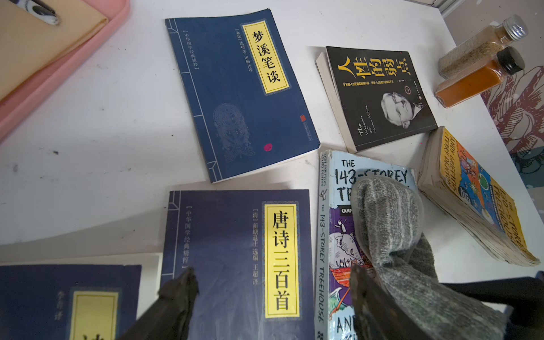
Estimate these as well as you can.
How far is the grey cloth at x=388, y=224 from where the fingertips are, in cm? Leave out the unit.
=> 16.1
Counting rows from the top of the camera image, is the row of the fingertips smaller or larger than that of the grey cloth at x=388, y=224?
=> larger
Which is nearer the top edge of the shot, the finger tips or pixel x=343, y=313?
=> the finger tips
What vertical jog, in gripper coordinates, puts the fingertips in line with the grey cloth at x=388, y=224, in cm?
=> 5.3 down
